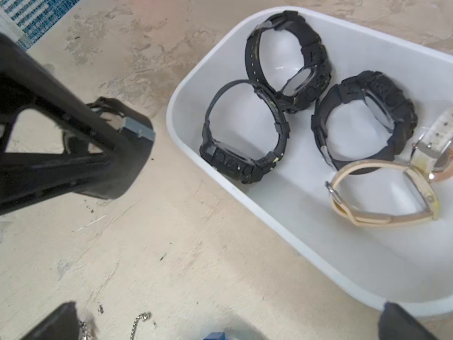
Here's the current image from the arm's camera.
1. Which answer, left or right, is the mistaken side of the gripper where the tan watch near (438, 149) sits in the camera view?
left
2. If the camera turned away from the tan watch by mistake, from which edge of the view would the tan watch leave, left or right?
right
